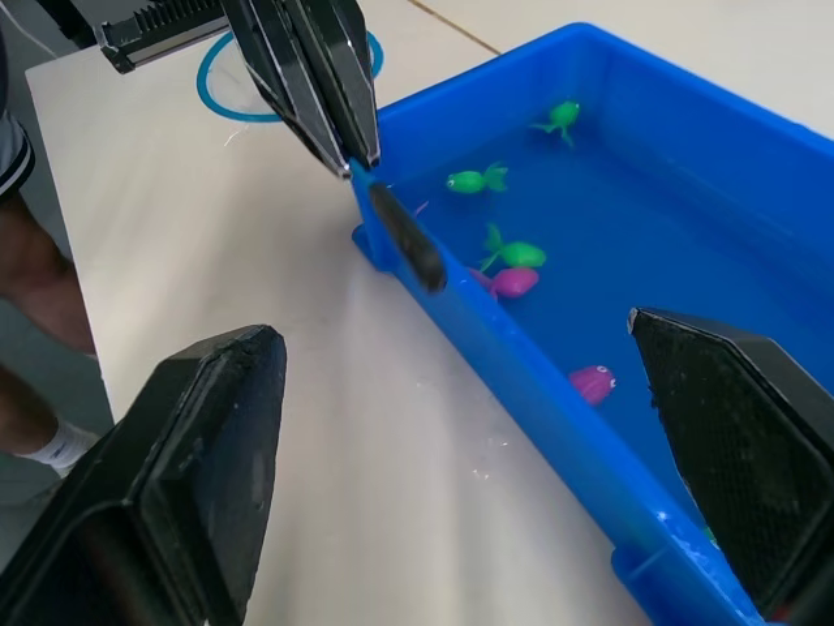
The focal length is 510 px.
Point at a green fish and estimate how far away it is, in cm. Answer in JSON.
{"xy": [519, 254], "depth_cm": 26.4}
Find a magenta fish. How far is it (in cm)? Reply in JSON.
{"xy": [514, 281], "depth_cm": 25.5}
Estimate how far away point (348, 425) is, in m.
0.248
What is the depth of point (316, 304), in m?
0.294
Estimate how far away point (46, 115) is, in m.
0.458
